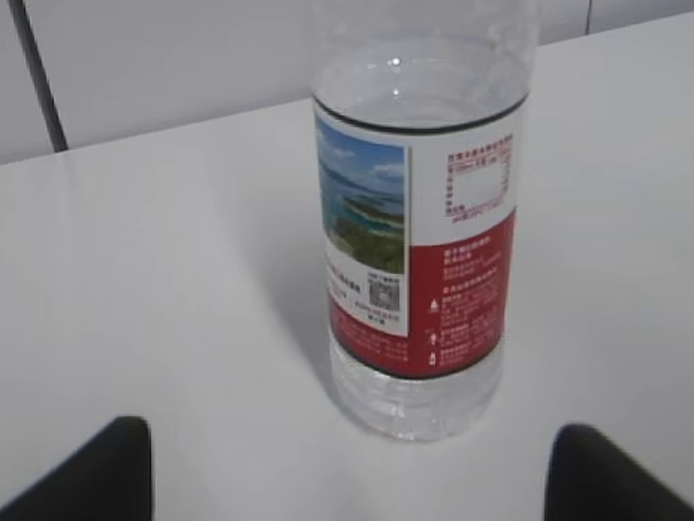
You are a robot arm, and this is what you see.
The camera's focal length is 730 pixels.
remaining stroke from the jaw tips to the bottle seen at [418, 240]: 9 centimeters
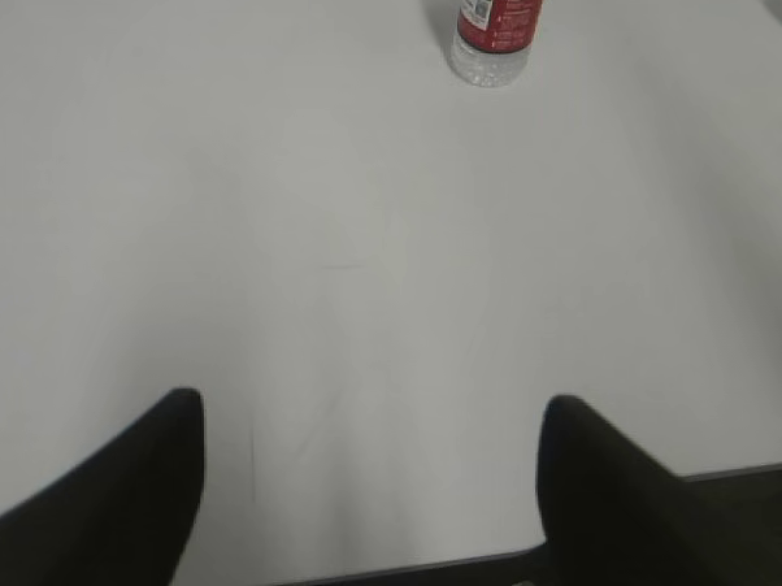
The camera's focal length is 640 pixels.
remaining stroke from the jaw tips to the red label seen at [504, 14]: 39 centimeters
